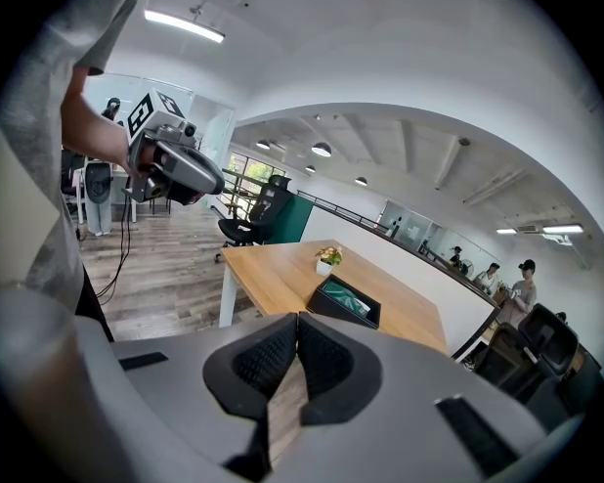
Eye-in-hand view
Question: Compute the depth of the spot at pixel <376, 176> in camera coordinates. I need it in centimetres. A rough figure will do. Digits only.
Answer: 562

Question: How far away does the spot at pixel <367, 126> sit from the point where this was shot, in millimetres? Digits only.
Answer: 3486

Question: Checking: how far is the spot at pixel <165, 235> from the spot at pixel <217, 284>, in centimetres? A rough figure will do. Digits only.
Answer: 122

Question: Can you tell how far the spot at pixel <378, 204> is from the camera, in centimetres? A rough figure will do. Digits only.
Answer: 583

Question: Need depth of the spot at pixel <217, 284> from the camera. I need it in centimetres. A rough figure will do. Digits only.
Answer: 133

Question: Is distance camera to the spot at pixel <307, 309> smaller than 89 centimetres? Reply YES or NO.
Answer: YES

